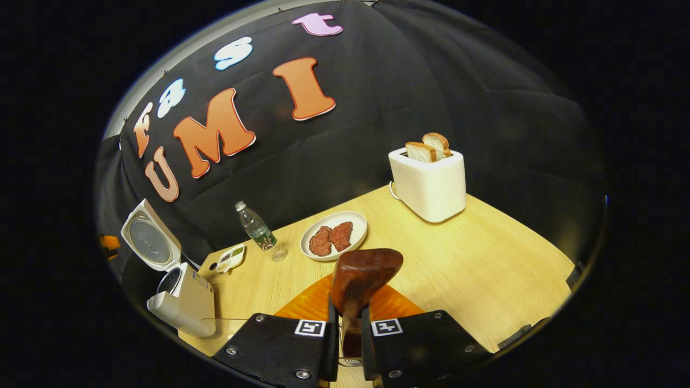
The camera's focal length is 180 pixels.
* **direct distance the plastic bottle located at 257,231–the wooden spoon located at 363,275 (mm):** 417
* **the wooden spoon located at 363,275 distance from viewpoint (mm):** 73
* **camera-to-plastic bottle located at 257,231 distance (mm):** 406
